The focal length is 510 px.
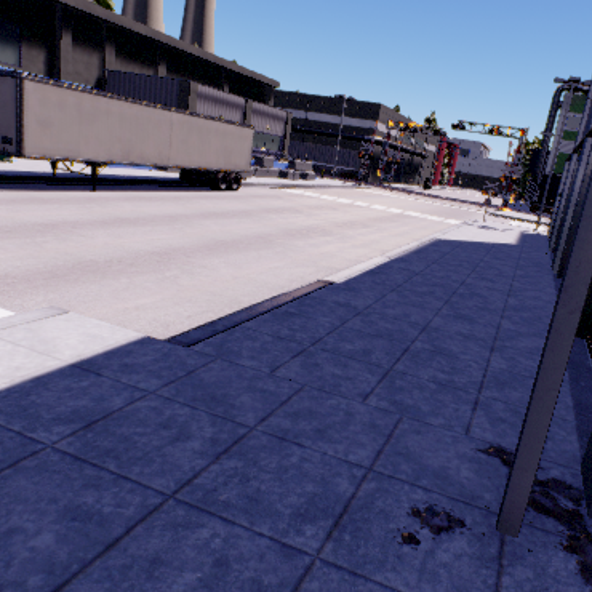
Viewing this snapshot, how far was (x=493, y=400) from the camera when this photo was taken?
6508mm

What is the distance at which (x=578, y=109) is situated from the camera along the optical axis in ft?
194

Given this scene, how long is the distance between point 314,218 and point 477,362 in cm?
1804

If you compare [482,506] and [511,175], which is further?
[511,175]

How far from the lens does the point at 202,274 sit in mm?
11917

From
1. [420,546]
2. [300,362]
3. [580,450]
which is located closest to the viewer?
[420,546]

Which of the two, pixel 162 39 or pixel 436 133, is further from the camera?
pixel 436 133

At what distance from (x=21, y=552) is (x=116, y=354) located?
10.6ft

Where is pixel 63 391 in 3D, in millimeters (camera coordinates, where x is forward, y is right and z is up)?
(5584, -2343, -976)

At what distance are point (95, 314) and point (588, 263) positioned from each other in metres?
7.39

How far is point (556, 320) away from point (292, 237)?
50.3ft

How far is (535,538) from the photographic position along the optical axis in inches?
158

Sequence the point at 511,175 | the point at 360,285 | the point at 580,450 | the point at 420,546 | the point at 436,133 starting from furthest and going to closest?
1. the point at 436,133
2. the point at 511,175
3. the point at 360,285
4. the point at 580,450
5. the point at 420,546

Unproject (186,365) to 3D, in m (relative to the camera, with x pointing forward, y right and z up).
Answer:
(6.51, -1.30, -0.86)

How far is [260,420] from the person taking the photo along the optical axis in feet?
17.8

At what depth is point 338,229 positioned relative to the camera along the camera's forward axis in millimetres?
22447

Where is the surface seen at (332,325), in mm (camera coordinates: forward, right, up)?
(8697, 658, -502)

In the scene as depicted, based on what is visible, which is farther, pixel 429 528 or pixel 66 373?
pixel 66 373

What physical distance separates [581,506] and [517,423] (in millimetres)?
1533

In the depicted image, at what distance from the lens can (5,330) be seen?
6922 mm

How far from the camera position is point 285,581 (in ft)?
11.3

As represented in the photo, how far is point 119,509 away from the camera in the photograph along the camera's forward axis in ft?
13.0

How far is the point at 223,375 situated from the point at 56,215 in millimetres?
12313
